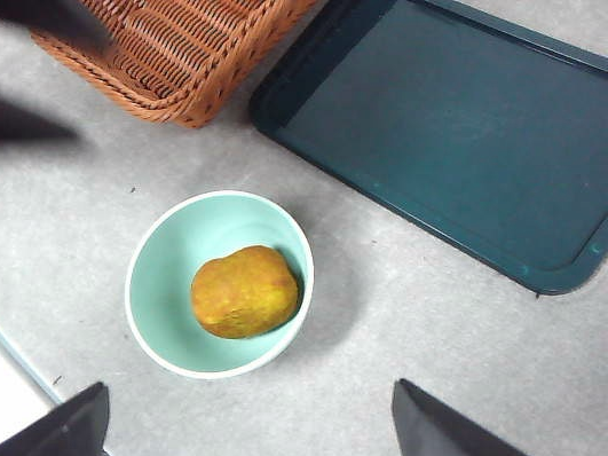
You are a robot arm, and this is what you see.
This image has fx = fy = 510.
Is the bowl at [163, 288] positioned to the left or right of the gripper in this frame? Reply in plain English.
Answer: I'd say left.
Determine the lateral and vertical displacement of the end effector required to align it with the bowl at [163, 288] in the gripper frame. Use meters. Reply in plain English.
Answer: In the gripper frame, pointing the fingers straight at the bowl at [163, 288] calls for a shift of 0.061 m left and 0.065 m down.
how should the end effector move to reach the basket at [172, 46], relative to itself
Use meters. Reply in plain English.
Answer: The basket at [172, 46] is 0.068 m left, 0.093 m up and 0.387 m forward.
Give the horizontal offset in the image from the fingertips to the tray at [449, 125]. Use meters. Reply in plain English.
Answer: From here, 0.138 m right.
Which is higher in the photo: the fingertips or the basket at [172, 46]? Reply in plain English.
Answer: In the photo, the basket at [172, 46] appears higher than the fingertips.
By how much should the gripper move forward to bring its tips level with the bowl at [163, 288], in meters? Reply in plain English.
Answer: Around 0.223 m forward.
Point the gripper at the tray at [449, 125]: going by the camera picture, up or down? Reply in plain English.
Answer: Up.
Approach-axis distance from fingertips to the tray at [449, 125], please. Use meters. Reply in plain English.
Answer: Something like 0.270 m.
